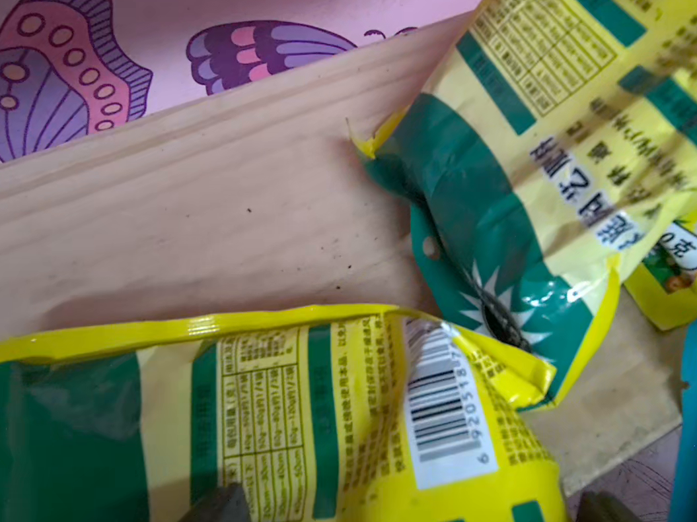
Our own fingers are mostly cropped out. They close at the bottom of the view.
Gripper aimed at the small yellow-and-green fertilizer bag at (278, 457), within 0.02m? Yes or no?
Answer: no
